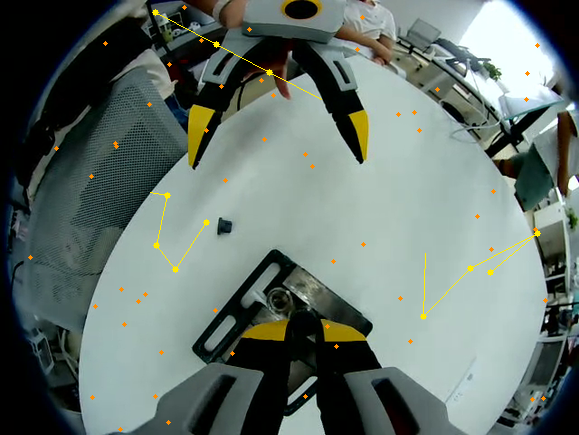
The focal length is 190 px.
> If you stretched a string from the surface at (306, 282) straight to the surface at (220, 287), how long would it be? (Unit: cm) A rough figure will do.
Roughly 10 centimeters
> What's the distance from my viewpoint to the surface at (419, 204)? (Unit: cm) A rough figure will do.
Roughly 22 centimeters
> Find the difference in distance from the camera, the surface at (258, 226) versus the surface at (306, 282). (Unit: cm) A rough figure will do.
Roughly 5 centimeters
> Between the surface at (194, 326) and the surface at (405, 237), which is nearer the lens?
The surface at (194, 326)
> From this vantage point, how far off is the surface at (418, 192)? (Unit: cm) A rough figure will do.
Roughly 23 centimeters
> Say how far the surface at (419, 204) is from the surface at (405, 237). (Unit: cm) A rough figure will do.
Roughly 6 centimeters
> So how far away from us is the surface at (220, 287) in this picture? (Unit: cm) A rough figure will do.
Roughly 18 centimeters
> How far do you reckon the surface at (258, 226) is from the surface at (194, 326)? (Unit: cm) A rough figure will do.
Roughly 13 centimeters
